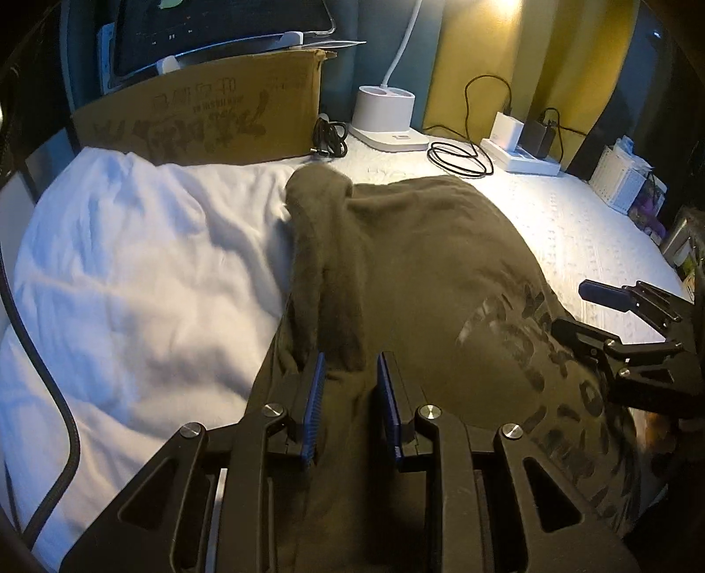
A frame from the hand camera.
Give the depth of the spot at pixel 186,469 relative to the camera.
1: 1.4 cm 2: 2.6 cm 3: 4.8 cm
3

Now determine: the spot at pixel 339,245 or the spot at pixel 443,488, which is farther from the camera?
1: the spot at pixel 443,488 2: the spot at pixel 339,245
2

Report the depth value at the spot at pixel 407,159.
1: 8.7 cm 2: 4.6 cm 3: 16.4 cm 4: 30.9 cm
4

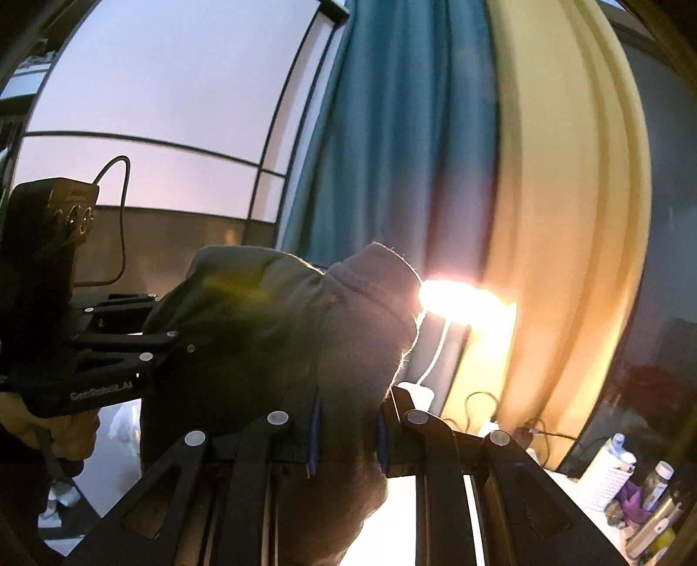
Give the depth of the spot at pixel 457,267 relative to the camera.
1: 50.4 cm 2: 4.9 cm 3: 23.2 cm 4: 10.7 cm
1

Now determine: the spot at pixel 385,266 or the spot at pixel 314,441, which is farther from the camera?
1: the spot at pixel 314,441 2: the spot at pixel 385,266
2

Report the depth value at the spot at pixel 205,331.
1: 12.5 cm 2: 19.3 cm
1

